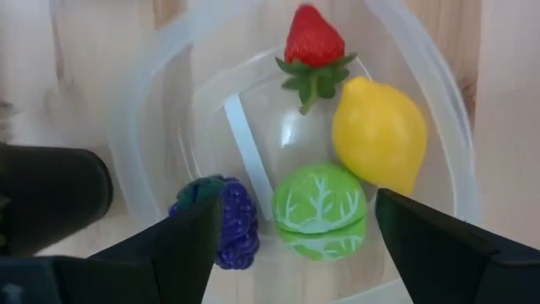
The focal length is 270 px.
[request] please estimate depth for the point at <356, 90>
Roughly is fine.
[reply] 12 cm
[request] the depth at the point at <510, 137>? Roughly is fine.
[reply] 14 cm
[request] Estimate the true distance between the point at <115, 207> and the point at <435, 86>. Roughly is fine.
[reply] 25 cm
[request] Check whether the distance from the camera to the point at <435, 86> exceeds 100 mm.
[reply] yes
